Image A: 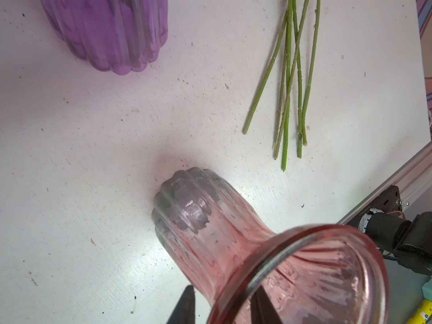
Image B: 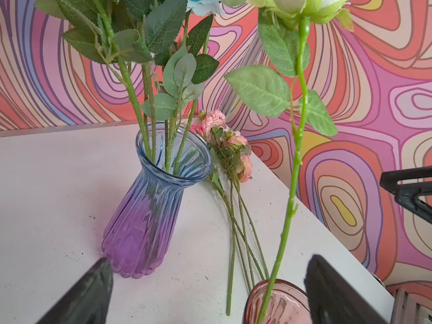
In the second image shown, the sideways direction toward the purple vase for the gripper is left.
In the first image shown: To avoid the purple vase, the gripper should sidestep right.
